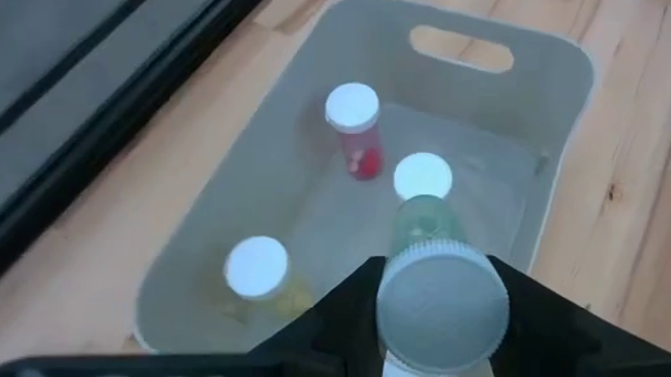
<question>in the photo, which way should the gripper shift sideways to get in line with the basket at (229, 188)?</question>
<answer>left</answer>
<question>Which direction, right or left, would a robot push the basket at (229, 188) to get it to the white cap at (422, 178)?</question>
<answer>right</answer>
